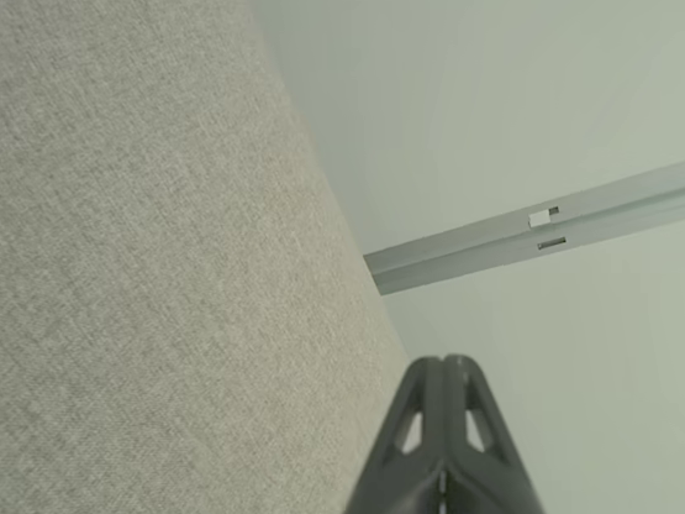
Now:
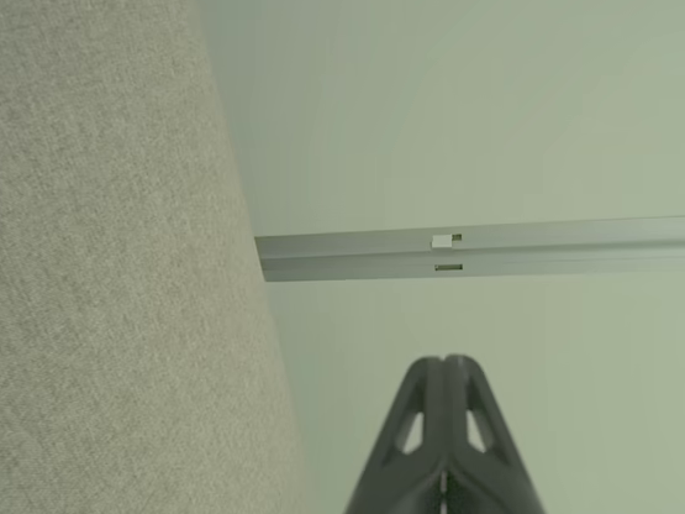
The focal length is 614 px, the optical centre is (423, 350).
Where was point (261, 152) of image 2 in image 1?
[350, 174]
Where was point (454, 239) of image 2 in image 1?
[552, 213]
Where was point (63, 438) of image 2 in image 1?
[227, 442]
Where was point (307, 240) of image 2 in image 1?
[409, 247]
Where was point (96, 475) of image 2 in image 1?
[261, 473]
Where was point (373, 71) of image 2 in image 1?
[438, 68]
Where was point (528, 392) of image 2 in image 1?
[662, 352]
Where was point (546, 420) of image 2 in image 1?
out of view
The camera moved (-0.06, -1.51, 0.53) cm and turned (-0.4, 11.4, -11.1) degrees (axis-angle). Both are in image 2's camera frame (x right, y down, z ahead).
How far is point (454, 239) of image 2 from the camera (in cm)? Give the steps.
Same point in image 1: (552, 213)
Lens distortion: small
With the camera's turn undone = (552, 213) rotated by (0.4, -11.4, 11.1) degrees = (452, 227)
Parallax in y = 227 - 239 = -12 px
Pixels from centre = 227 - 350 = -123 px
Depth = (focal length * move down - pixels from centre * move ahead) / parallax = (614 * (-1.51) - (-123) * 0.53) / (-12) = (-927.14 - (-65.19)) / (-12) = -861.95 / (-12) = 71.8 cm
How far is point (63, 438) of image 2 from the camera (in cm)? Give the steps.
Same point in image 1: (227, 442)
Lens distortion: small
With the camera's turn undone = (227, 442) rotated by (0.4, -11.4, 11.1) degrees = (67, 390)
Parallax in y = 390 - 438 = -48 px
Pixels from centre = 390 - 350 = 40 px
Depth = (focal length * move down - pixels from centre * move ahead) / parallax = (614 * (-1.51) - 40 * 0.53) / (-48) = (-927.14 - 21.2) / (-48) = -948.34 / (-48) = 19.8 cm
